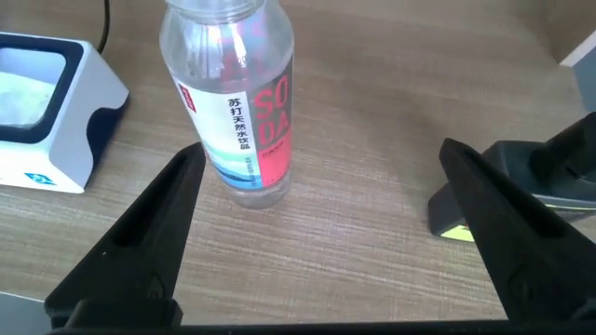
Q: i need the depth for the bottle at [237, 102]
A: 12.4cm
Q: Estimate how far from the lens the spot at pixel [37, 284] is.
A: 22.5cm
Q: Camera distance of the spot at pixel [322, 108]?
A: 29.8cm
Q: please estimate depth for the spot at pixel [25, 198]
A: 25.5cm
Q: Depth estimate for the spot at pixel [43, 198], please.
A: 25.5cm
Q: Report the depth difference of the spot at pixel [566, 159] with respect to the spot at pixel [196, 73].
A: 3.2cm
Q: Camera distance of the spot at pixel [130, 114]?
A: 29.2cm
